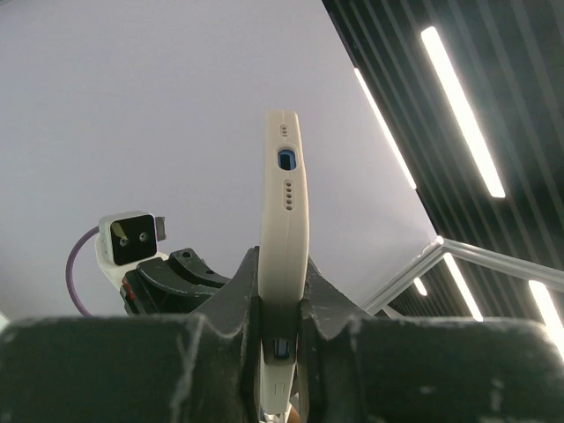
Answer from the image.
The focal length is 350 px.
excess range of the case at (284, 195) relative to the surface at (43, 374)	6.3 cm
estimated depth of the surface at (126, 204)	74.7 cm
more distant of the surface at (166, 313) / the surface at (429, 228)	The surface at (429, 228)
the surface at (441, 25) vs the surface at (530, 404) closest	The surface at (530, 404)
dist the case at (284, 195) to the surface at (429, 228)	100.0 cm
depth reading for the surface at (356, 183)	90.8 cm
